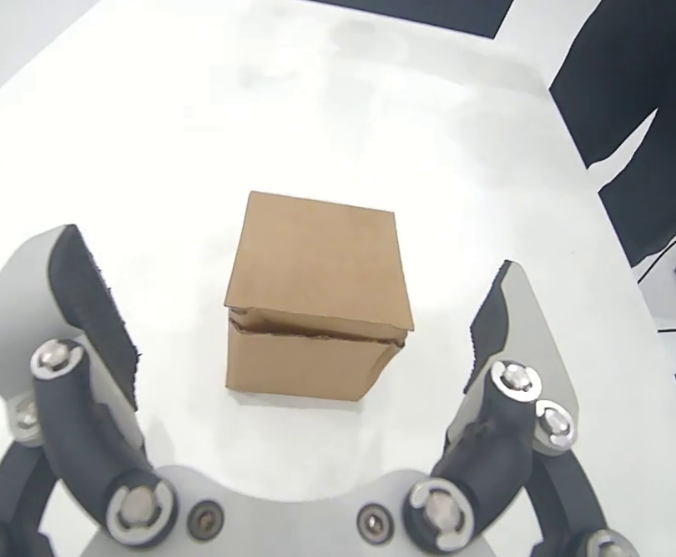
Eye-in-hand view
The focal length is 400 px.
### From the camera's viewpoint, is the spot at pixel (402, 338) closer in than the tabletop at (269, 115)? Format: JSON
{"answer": true}

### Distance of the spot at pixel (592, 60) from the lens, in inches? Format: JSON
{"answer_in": 27.5}

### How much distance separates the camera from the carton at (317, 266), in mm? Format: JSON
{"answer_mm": 180}

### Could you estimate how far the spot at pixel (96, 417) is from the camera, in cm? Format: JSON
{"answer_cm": 7.0}

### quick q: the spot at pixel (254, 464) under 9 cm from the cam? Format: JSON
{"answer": false}

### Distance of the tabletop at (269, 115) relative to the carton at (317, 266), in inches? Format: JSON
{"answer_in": 10.2}

